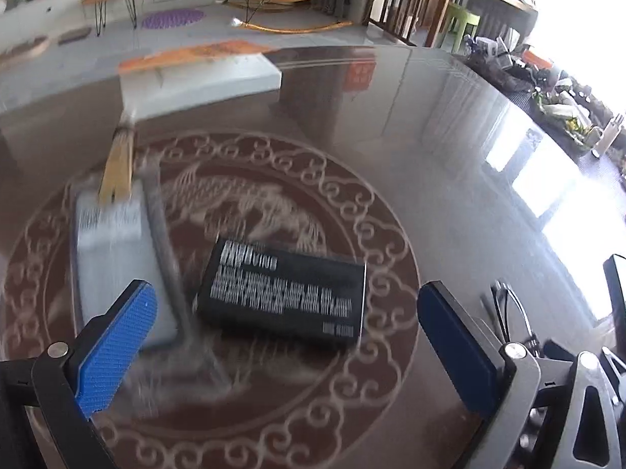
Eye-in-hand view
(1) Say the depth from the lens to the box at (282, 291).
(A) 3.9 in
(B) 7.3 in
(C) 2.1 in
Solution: B
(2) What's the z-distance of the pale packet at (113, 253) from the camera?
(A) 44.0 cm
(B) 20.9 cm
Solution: B
